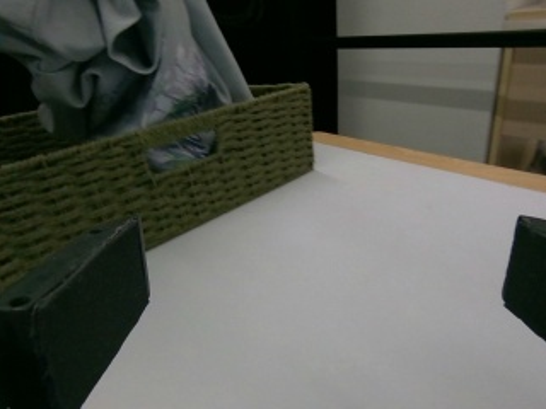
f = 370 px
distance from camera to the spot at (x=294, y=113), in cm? 46.8 cm
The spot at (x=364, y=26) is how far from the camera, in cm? 158.4 cm
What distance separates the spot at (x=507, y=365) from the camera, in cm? 21.7 cm
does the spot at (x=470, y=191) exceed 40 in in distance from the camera no
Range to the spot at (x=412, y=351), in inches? 9.3 in
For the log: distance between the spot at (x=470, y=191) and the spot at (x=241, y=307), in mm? 293 mm
